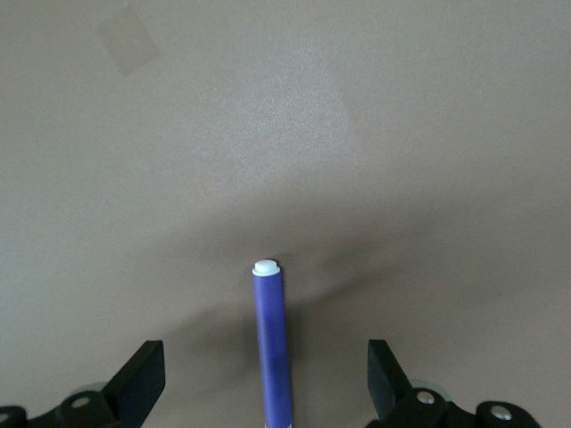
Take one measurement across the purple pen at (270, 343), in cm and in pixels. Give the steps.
Real size ≈ 1.5 cm
Edge pixels: (259, 345), (285, 342)
Size in the image = √((285 − 259)² + (345 − 342)²) = 26 px
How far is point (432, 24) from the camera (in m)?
0.175
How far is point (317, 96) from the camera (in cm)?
18.0
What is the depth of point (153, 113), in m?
0.183
